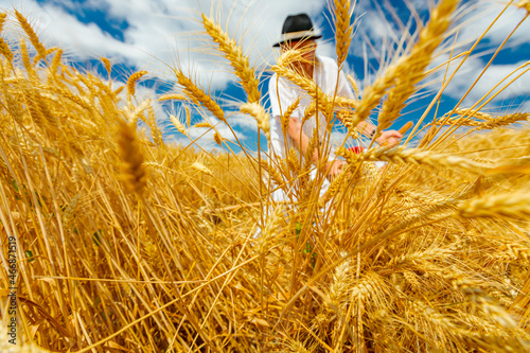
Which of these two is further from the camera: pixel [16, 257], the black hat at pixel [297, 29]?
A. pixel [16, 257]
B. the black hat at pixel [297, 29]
B
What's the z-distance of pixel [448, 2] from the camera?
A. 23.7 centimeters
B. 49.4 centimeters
B
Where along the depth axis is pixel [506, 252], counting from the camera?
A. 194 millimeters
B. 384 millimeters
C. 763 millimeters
C
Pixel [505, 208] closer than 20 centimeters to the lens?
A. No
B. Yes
A
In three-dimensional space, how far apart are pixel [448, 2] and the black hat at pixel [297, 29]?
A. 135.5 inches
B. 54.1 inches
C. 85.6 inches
B
